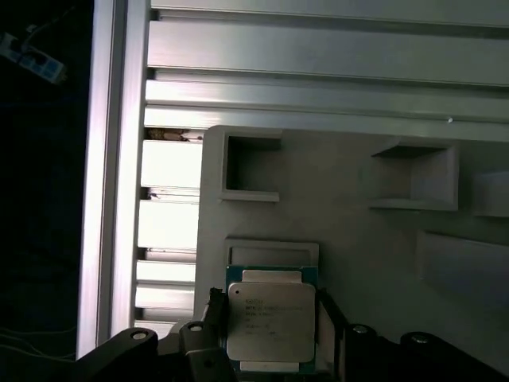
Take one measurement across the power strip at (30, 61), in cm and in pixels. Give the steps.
Real span ~ 7.3 cm
Opposite edges: (27, 69), (37, 50)
Apparent span = sqrt((37 - 27)**2 + (69 - 50)**2) = 21 px
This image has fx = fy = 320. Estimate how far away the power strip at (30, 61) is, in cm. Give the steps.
Depth = focal length * real span / apparent span = 320 * 7.3 / 21 = 111.2 cm
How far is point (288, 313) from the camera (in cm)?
15.0
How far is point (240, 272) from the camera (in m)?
0.155
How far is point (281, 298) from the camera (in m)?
0.150
